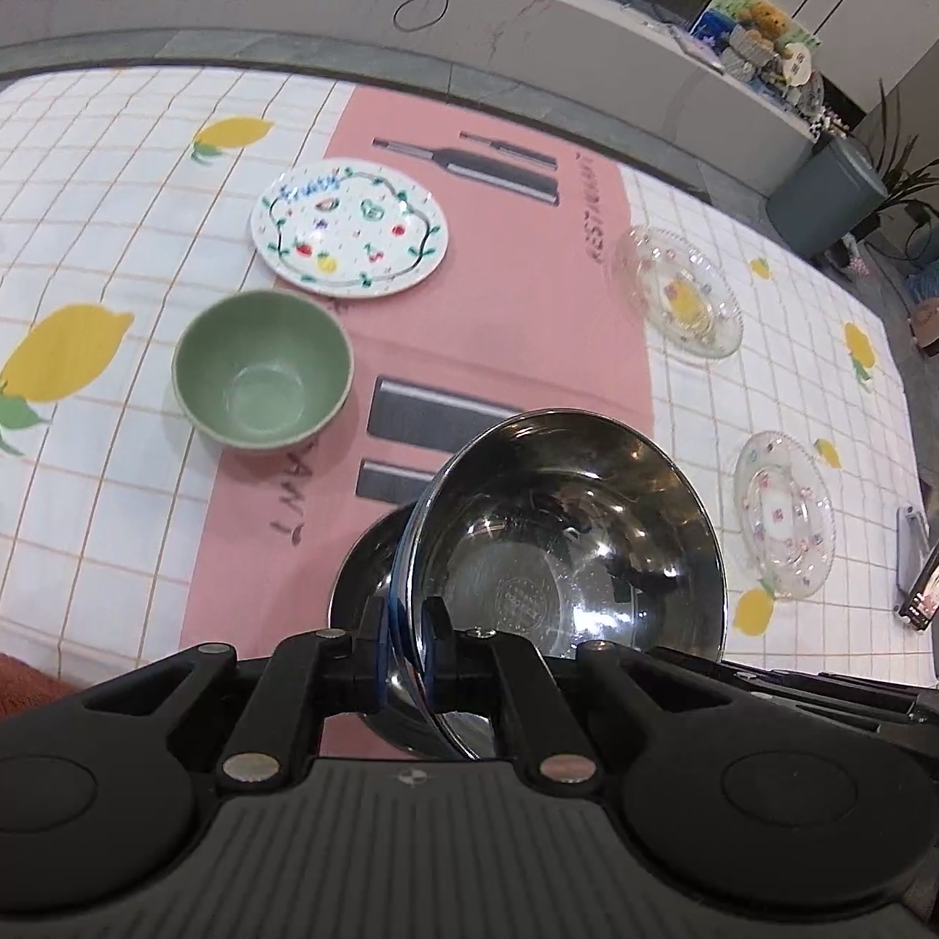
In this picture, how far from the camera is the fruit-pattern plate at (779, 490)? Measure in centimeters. 40.6
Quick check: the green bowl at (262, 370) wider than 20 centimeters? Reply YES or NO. NO
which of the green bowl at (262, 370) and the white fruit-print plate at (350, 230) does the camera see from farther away white fruit-print plate
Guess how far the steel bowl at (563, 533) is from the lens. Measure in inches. 7.9
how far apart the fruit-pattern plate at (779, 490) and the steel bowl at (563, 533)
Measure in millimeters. 345
